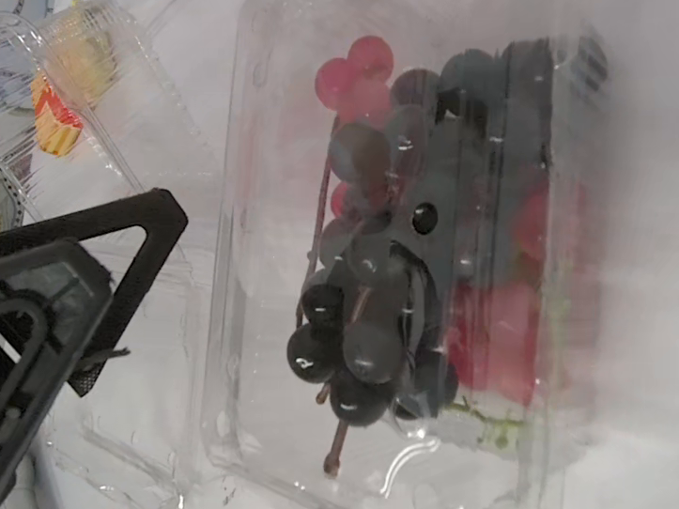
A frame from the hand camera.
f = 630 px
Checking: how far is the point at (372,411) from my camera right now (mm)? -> 185 mm.
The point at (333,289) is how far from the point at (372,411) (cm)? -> 4 cm.
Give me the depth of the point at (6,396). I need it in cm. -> 14 cm.
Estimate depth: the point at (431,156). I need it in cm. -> 18 cm.
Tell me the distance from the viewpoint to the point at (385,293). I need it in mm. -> 178 mm.
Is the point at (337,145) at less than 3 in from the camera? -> No.
